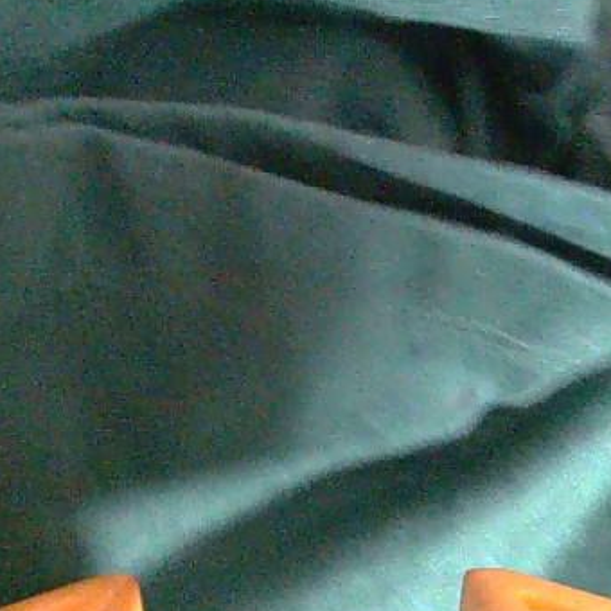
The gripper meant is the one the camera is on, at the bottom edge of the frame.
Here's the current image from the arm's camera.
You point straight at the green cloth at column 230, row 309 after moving 1.0cm left and 3.6cm up.
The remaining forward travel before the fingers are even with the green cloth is 1.6cm.
